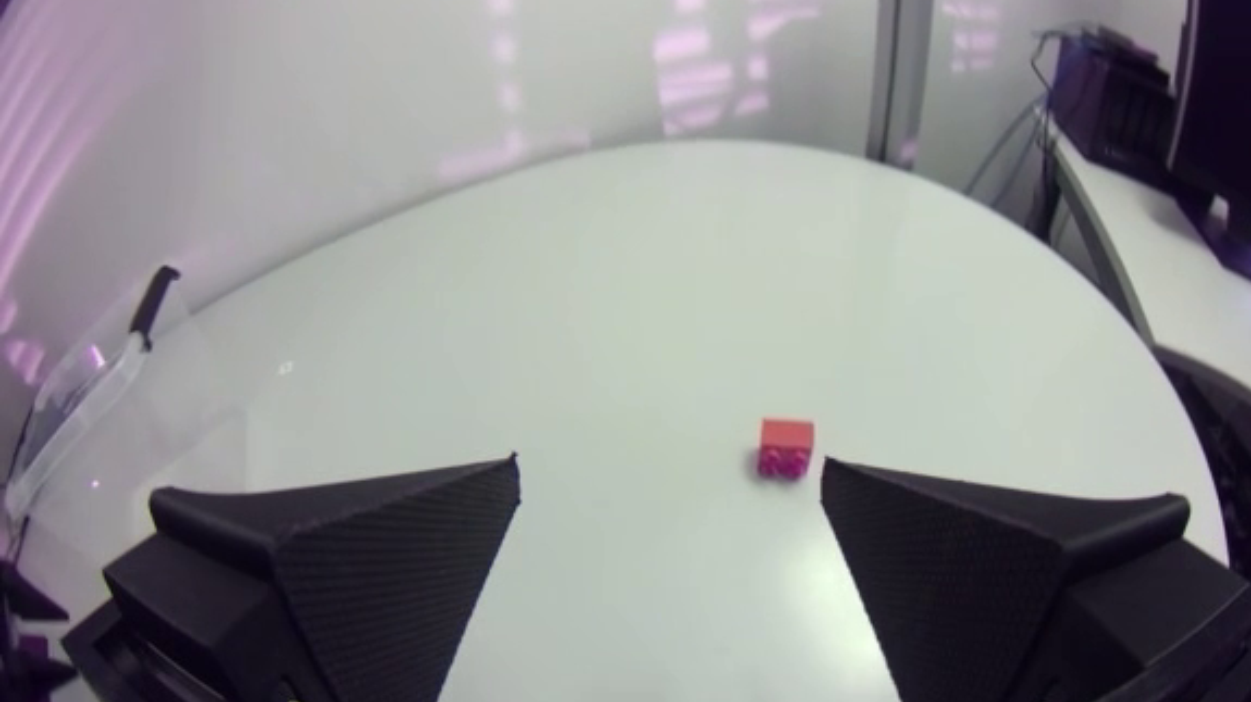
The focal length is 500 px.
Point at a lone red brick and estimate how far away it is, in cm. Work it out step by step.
Position in the image: (786, 448)
Edge pixels: (759, 448), (813, 453)
Span in pixels = sqrt((813 - 759)^2 + (453 - 448)^2) = 54 px
Physical span: about 3.2 cm
Distance = focal length * physical span / span in pixels = 500 * 3.2 / 54 = 29.6 cm
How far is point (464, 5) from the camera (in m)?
0.474
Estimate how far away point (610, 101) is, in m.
0.644
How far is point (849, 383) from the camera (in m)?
0.340
